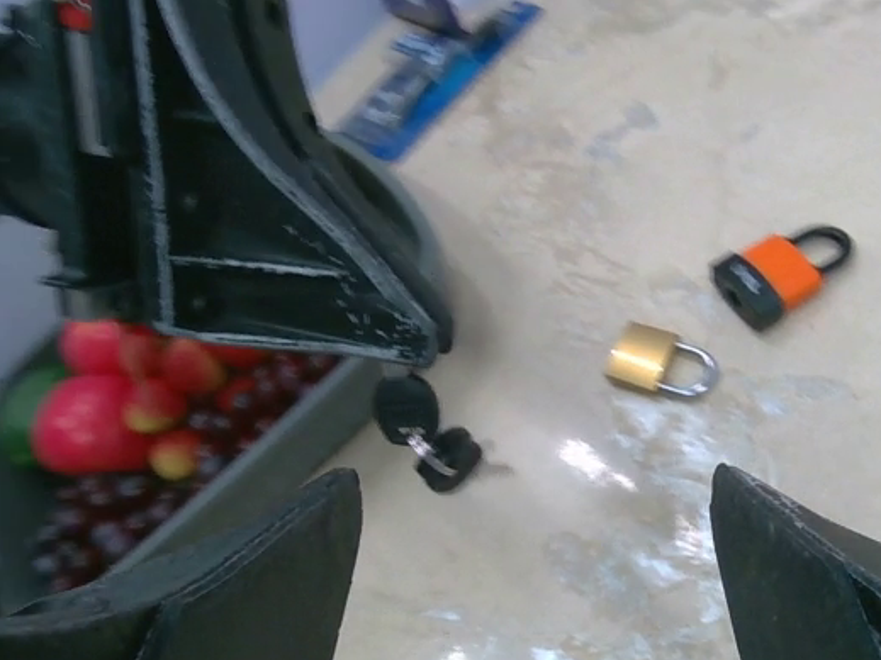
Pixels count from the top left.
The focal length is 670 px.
### right or left: the small brass padlock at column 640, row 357 position relative to gripper in the photo?
right

### Toward which side of the picture must the key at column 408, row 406 be pushed to come into line with the gripper?
right

### When the key is moved over to the small brass padlock, does it end up farther from the camera or closer to it?
farther

